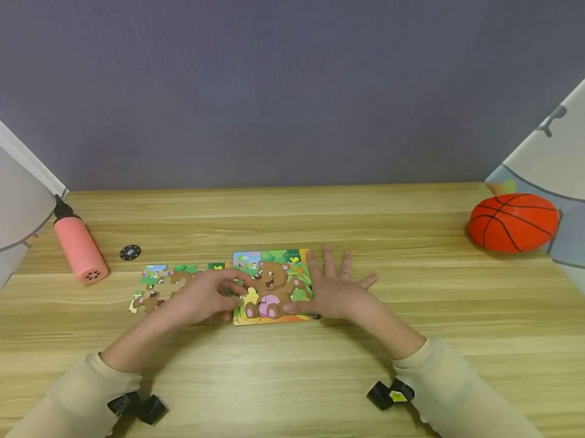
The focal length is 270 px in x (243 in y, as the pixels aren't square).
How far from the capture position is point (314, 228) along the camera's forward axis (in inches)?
22.60

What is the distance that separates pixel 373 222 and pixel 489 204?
0.651 feet

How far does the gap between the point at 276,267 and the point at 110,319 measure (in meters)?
0.290

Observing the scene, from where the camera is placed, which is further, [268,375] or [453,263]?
[453,263]

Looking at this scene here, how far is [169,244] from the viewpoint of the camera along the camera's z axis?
521 millimetres

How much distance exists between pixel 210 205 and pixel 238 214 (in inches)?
2.89

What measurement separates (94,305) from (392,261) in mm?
530

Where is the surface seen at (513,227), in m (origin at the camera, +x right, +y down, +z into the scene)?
(0.370, 0.017, 0.503)

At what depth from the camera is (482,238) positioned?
1.787 feet

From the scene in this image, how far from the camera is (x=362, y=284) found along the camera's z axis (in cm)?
47.9

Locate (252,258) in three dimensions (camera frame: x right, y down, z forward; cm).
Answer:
(-7.5, 8.4, 51.3)

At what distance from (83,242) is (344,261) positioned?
1.570 feet

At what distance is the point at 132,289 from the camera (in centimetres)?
45.3

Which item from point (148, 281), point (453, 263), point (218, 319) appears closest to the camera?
point (218, 319)

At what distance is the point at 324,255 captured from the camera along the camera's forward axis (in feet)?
1.706

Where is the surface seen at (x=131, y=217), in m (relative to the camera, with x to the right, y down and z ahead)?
(-0.343, -0.003, 0.555)

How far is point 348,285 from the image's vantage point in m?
0.415

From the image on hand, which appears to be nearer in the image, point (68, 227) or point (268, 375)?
point (268, 375)

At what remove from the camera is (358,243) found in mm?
559

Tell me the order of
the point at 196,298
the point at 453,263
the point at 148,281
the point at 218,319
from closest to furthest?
the point at 196,298
the point at 218,319
the point at 148,281
the point at 453,263

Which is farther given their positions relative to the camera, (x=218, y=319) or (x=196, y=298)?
(x=218, y=319)

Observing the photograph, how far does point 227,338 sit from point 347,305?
192 millimetres

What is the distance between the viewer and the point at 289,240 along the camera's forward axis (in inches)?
21.77
